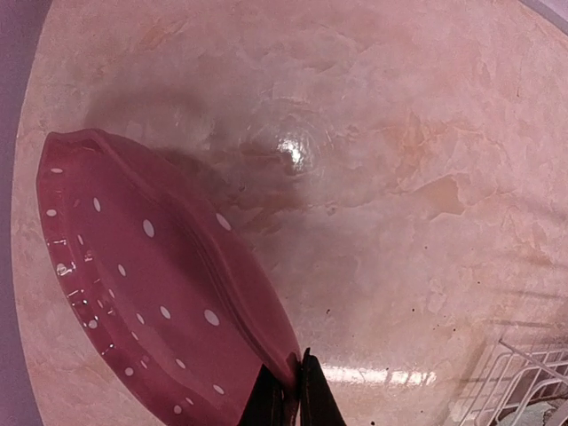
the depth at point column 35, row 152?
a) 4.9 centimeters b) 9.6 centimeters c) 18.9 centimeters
c
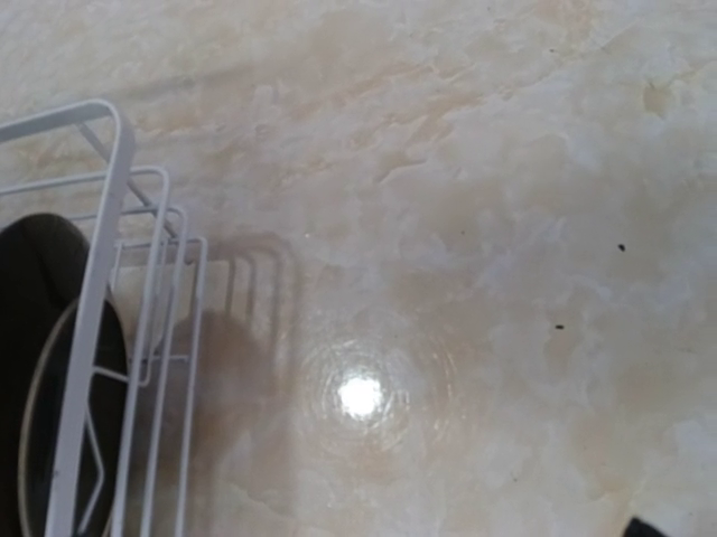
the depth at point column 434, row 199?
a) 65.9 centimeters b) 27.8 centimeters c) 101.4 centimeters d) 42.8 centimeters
b
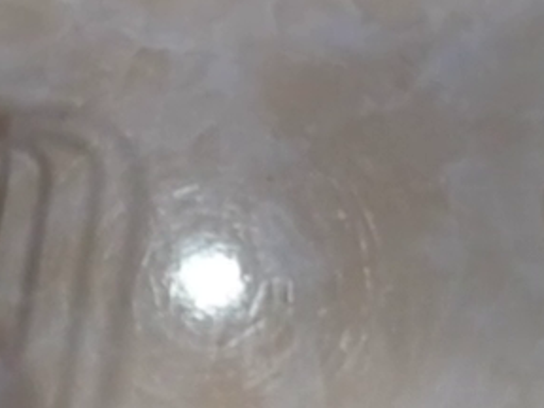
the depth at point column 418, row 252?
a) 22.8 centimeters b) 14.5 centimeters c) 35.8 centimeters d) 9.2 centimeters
a
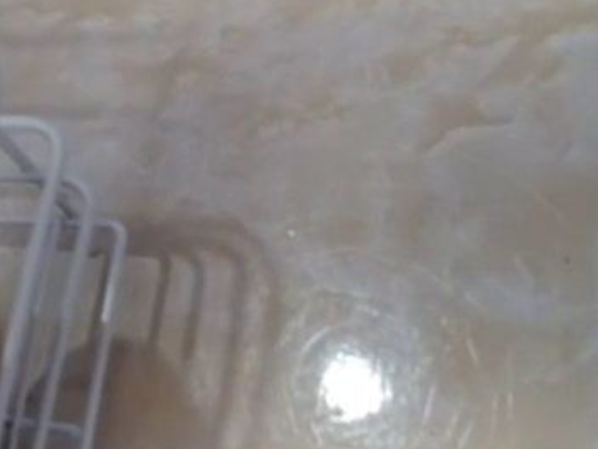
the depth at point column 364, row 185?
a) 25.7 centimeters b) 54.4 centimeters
a
